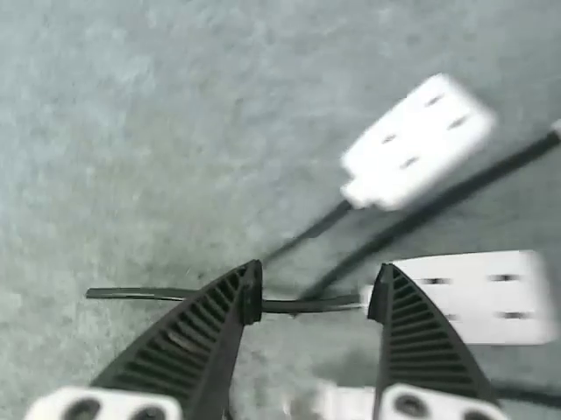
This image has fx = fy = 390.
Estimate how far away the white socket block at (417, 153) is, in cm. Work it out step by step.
Real span ≈ 3.3 cm
Edge pixels: (385, 114), (439, 179)
Span in the image = √((439 − 385)² + (179 − 114)²) = 85 px
Distance = focal length × real span / span in the image = 390 × 3.3 / 85 = 15.1 cm
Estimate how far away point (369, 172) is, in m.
0.152
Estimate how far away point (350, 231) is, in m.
0.168
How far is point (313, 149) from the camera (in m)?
0.179
